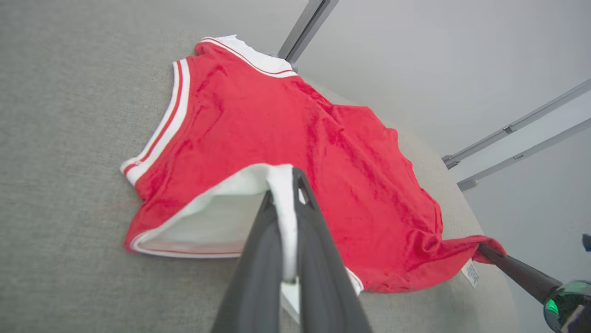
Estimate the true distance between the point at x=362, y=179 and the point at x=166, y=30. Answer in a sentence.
It's about 0.32 m.
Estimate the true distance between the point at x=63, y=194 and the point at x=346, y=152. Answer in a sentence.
It's about 0.29 m.
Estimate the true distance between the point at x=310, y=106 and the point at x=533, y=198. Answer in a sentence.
It's about 1.14 m.
